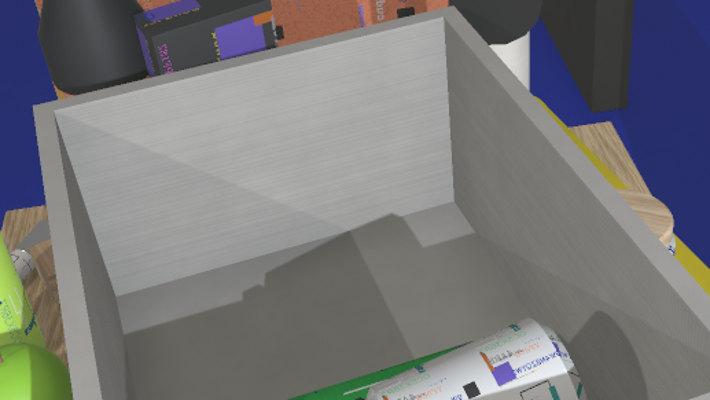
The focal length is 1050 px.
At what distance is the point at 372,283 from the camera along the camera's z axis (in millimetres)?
782

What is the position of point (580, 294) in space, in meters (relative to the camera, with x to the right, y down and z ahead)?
(0.137, 0.058, 0.633)

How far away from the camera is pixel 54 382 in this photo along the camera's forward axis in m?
0.676

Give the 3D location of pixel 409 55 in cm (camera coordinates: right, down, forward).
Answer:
(4.0, -10.4, 75.8)

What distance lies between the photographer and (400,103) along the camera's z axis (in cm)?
78.0

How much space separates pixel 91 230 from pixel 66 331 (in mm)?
217

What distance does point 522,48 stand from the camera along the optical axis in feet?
2.670

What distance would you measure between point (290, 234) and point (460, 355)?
0.310 m

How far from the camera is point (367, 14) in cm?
122.2

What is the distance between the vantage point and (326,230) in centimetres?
82.7

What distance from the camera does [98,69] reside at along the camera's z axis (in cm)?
73.7

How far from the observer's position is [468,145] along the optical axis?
2.530 ft

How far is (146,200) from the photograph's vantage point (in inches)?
29.95

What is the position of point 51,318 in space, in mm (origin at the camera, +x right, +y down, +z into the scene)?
(-227, 88, 798)
